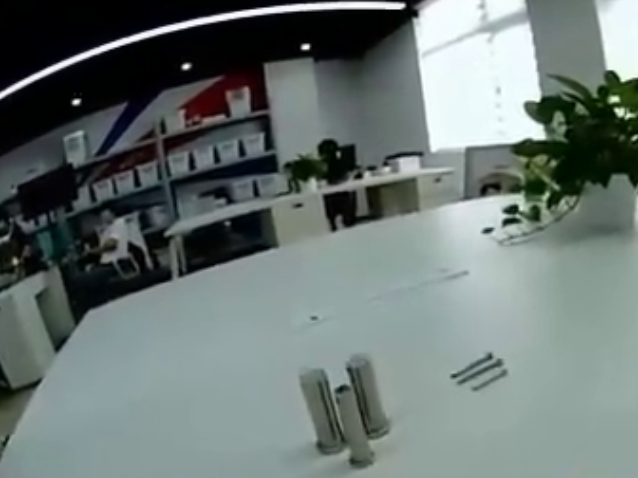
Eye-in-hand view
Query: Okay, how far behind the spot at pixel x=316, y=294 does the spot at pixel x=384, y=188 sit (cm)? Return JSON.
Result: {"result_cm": 316.5}
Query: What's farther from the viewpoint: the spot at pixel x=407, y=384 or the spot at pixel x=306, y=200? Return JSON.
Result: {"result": "spot at pixel x=306, y=200"}
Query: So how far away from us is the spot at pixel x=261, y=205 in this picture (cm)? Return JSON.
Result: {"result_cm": 323.4}
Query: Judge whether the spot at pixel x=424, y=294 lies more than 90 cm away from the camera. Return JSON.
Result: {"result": false}
